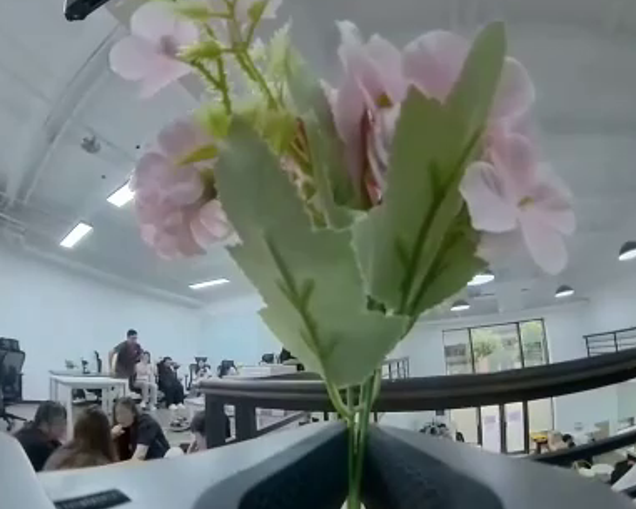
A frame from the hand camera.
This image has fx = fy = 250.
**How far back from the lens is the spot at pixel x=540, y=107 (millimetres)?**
2133 mm

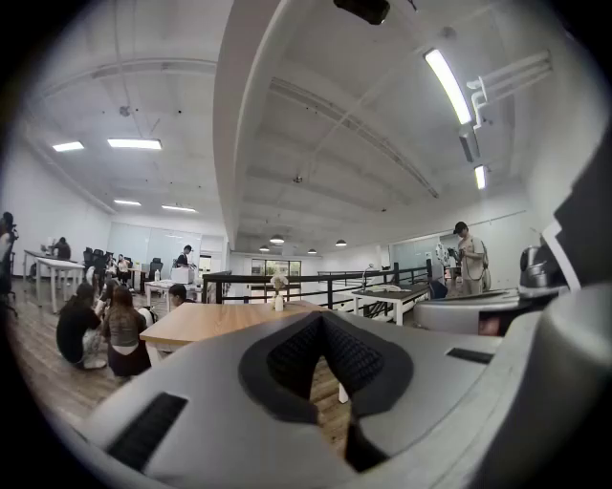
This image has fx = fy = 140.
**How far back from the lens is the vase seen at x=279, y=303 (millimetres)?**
1118 mm

